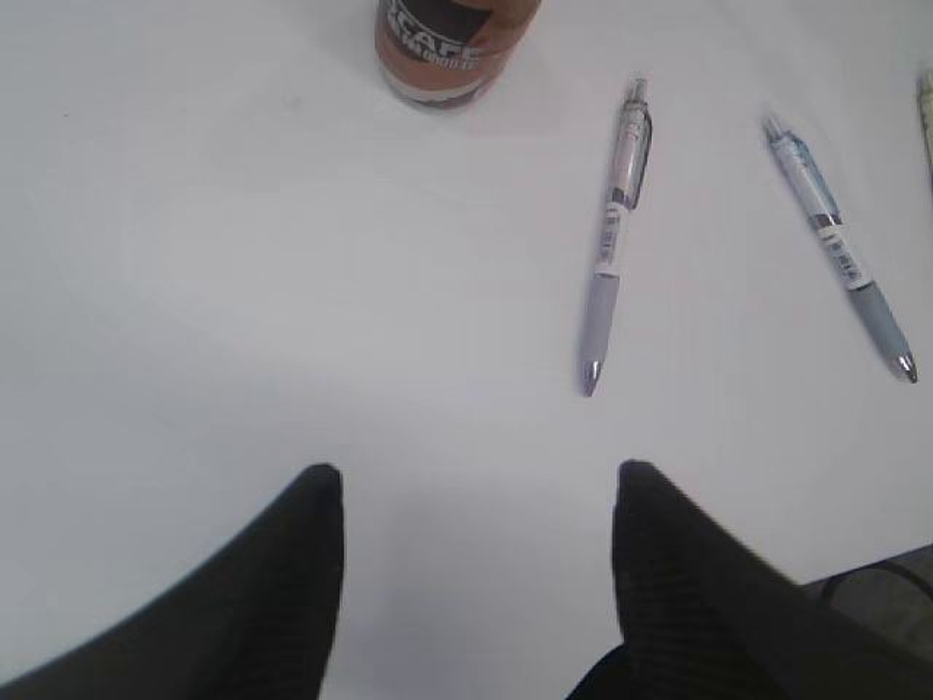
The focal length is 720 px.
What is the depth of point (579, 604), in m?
0.302
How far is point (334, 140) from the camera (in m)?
0.292
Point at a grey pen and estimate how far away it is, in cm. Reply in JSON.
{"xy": [795, 159], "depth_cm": 33.4}
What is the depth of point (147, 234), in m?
0.274
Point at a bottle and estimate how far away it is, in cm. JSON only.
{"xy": [442, 50], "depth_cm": 24.5}
